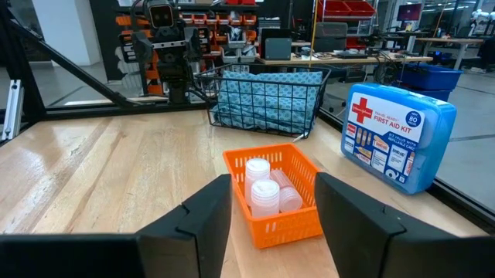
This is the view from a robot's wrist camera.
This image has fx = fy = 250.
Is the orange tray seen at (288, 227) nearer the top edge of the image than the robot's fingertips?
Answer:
no
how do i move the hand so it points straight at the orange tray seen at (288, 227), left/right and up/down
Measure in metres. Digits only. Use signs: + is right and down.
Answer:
(+0.031, +0.123)
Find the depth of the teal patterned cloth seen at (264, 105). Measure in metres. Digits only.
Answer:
0.545
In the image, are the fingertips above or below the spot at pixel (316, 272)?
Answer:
above
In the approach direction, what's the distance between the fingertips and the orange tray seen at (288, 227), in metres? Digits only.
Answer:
0.119
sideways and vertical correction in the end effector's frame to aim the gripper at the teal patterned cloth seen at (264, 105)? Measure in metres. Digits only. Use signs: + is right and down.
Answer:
(+0.023, +0.064)
